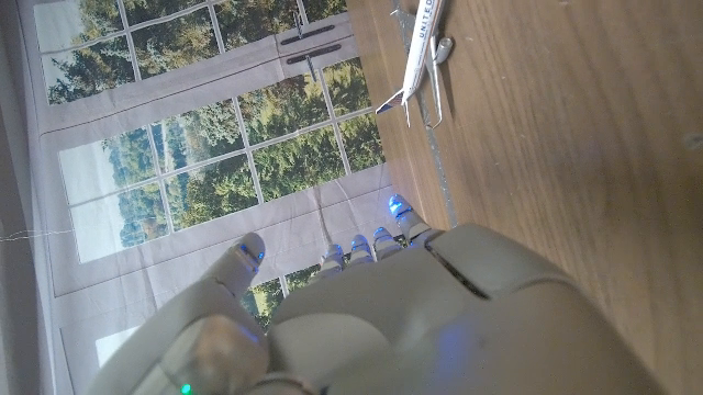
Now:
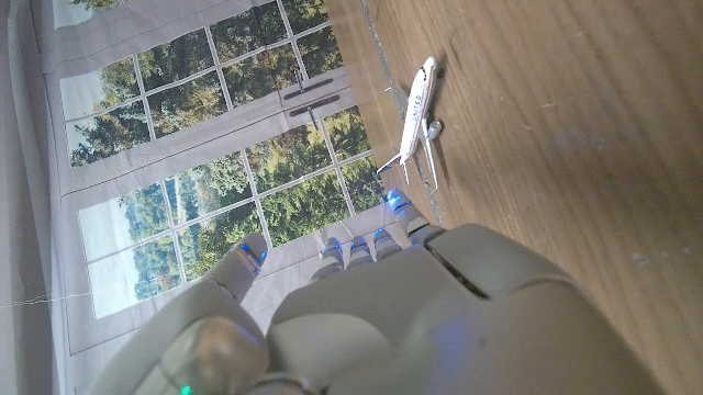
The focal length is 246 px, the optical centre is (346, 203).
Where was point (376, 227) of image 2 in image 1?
[372, 188]
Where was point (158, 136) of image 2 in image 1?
[144, 77]
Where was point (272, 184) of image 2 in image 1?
[266, 137]
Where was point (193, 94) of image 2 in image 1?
[182, 33]
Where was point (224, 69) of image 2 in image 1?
[216, 7]
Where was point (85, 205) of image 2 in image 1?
[65, 146]
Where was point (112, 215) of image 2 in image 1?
[95, 158]
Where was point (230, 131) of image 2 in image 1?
[221, 76]
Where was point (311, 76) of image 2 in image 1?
[311, 20]
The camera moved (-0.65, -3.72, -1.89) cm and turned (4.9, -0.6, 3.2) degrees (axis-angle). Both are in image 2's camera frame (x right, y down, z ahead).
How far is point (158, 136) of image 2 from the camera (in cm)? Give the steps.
Match in image 1: (144, 77)
Lens distortion: small, but non-square pixels can throw off triangulation
Depth by eye ≈ 58.4 cm
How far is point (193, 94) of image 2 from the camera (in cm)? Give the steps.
Match in image 1: (182, 33)
Lens distortion: small, but non-square pixels can throw off triangulation
Depth by eye ≈ 59.9 cm
